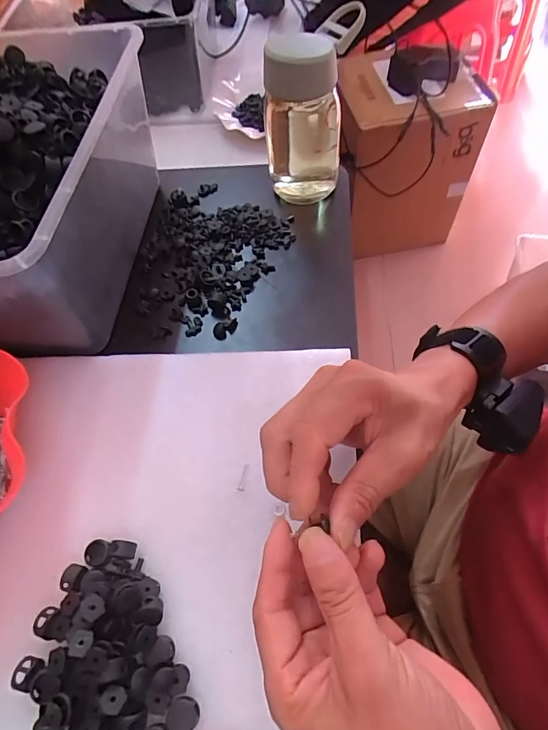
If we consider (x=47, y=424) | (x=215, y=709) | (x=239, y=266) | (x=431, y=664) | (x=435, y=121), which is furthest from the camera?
(x=435, y=121)

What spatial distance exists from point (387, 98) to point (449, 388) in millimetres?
1085

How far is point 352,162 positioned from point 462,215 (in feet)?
3.154

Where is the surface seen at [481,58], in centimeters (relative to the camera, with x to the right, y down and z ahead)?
(79.7, -117.9, 163.3)

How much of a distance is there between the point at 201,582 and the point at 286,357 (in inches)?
6.87

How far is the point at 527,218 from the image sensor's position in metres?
1.921

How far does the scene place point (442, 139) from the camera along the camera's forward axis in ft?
3.570

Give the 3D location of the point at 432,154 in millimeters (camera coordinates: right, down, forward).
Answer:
(414, -549, 1110)

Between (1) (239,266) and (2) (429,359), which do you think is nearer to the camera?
(2) (429,359)

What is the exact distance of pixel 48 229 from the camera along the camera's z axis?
26.5 cm

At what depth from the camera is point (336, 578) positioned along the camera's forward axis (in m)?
0.197

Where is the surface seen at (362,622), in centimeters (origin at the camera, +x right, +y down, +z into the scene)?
(3.9, 11.2, 18.5)

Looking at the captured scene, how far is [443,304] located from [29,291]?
207.4cm

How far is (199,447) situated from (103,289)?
172 mm

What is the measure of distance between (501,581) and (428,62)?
1257mm

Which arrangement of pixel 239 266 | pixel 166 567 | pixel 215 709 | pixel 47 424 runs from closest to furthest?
pixel 215 709 → pixel 166 567 → pixel 47 424 → pixel 239 266

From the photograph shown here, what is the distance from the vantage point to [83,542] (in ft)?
0.966

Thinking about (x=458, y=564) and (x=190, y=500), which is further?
(x=458, y=564)

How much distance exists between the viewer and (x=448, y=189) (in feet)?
4.122

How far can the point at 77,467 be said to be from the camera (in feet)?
1.076

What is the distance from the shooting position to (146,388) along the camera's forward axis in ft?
1.152

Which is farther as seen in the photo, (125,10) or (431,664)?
(125,10)

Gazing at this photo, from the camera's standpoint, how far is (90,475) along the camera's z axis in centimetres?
32.4
